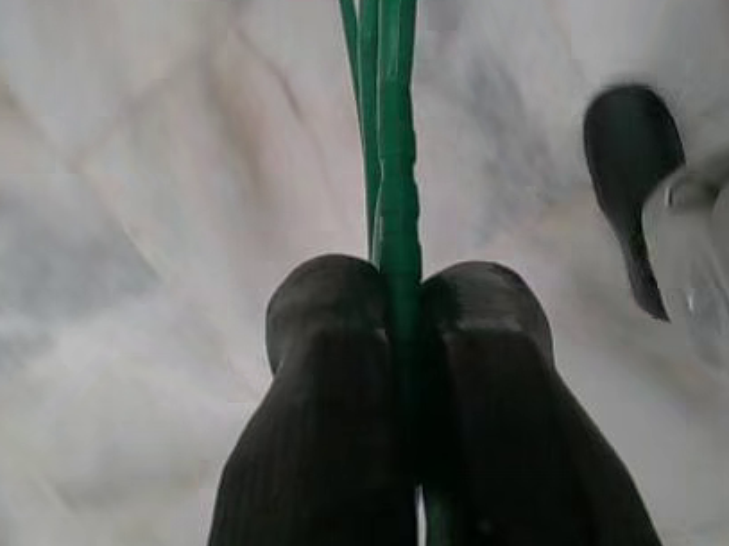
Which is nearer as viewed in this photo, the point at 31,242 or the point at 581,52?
the point at 581,52

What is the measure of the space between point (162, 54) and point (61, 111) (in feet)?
0.359

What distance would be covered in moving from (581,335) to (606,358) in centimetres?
2.9

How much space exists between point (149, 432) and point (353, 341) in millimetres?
686

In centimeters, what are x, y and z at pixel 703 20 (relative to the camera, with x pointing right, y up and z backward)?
(25.4, 19.0, -55.0)

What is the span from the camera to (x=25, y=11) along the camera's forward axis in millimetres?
621

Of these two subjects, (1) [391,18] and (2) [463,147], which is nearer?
(1) [391,18]

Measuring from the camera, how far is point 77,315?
2.268ft

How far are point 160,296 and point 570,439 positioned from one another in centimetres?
63.9

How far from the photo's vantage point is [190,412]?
69.7 centimetres

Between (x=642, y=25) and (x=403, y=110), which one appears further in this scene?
(x=642, y=25)

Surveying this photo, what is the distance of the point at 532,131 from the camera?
0.585 metres

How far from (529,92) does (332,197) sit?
0.594 feet

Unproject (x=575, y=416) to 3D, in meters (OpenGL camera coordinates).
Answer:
(0.020, -0.013, -0.069)

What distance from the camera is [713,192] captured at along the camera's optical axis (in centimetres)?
29.0

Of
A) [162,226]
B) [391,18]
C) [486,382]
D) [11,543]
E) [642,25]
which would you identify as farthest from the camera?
[11,543]

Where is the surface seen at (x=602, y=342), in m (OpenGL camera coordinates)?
(0.198, -0.058, -0.615)

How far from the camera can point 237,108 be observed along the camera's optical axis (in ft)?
2.015

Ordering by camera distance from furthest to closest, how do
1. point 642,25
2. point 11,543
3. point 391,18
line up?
point 11,543
point 642,25
point 391,18

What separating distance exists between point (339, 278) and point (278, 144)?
546 millimetres

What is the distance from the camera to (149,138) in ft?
2.077

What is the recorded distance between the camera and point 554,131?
1.912ft

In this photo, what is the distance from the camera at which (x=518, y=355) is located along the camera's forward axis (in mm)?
74
